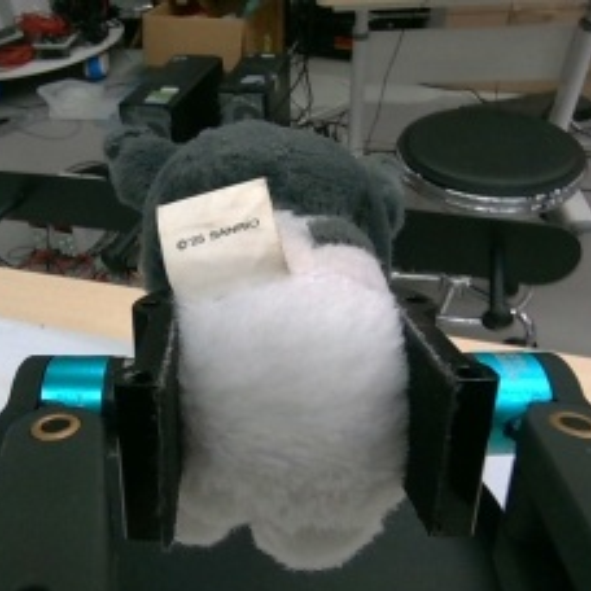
> I need the width of the small paper label. Give it in cm.
2.0 centimeters.
> Give me the range from the camera to the plush toy. Give it in cm.
8.5 centimeters.
> Estimate depth: the small paper label. Give it in cm.
9.4 centimeters.
